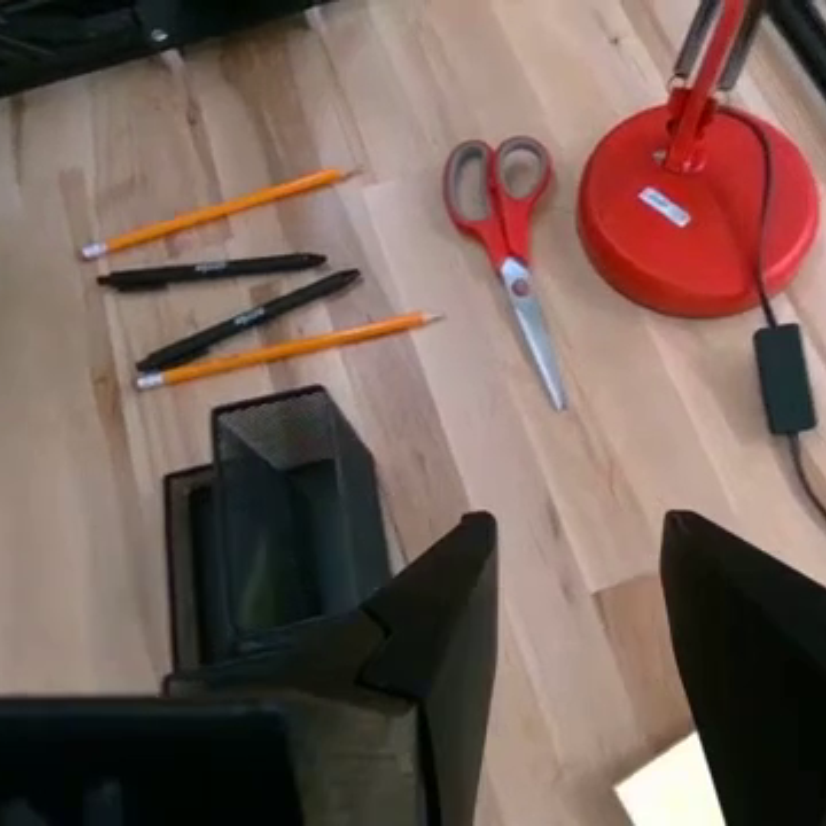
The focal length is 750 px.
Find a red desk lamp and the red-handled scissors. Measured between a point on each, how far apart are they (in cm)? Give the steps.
Red desk lamp: at (675, 193), depth ≈ 45.3 cm
Red-handled scissors: at (496, 180), depth ≈ 47.5 cm
Offset in the image plane ≈ 11.1 cm
Depth offset = 47.5 − 45.3 = 2.2 cm
Distance = √(offset in the image plane² + depth offset²) = √(11.1² + 2.2²) = 11.3 cm
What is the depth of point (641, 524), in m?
0.408
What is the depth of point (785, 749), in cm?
6.9
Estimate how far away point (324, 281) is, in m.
0.462
